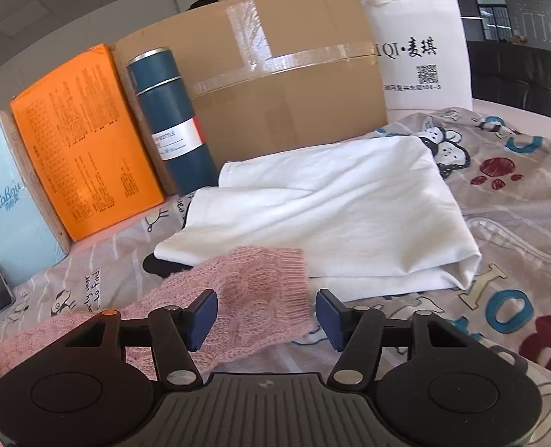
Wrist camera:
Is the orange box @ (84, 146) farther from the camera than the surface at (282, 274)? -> yep
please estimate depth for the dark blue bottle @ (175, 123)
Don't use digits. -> thirty-three centimetres
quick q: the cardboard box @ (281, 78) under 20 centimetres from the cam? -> nope
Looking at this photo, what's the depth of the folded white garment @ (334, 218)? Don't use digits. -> twenty-three centimetres
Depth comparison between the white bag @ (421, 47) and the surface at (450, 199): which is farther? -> the white bag @ (421, 47)
